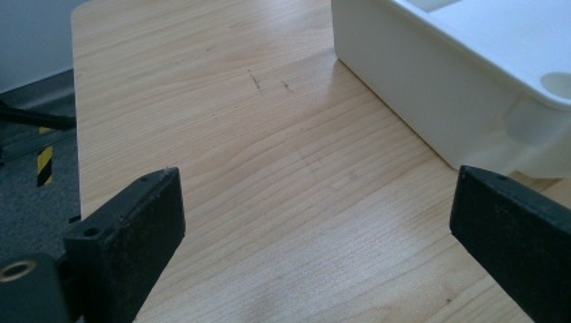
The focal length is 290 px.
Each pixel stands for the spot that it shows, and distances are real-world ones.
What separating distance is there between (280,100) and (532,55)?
0.209 metres

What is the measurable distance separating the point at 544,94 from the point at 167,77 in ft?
0.862

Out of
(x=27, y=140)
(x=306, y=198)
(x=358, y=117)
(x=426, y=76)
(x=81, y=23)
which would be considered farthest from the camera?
(x=27, y=140)

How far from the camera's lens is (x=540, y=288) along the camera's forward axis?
0.217 feet

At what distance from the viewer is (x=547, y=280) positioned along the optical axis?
0.064m

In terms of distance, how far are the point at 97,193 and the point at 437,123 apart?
0.224 meters

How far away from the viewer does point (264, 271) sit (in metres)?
0.160

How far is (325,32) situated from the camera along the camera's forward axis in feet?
0.926

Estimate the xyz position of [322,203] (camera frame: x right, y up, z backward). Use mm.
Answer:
(23, -26, -180)

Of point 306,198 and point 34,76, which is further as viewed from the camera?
point 34,76

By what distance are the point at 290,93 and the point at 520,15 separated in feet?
0.760

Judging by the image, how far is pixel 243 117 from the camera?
228mm

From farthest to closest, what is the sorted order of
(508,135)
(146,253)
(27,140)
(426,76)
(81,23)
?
(27,140), (81,23), (426,76), (508,135), (146,253)

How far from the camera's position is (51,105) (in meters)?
1.156

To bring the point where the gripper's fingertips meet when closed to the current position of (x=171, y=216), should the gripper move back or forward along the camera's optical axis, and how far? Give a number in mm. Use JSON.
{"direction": "back", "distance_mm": 27}

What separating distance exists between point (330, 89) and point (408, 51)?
3.17 inches

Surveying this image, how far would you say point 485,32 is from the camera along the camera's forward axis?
0.260 m

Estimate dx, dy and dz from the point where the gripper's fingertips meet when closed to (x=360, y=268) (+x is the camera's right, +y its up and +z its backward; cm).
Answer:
(3.0, -5.0, -4.3)

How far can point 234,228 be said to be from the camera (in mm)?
176

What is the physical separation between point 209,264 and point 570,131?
182mm

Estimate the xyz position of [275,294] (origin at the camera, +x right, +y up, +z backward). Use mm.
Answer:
(-5, -69, -153)

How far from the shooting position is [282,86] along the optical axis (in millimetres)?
244

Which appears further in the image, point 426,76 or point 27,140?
point 27,140

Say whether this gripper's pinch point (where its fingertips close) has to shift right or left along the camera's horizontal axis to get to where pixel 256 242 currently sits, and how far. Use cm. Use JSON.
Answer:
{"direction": "left", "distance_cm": 2.6}

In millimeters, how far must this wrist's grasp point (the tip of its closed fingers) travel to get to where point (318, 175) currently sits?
79

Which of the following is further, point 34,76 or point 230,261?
point 34,76

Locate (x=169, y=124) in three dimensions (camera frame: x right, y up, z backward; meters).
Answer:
(-0.092, 0.030, -0.231)
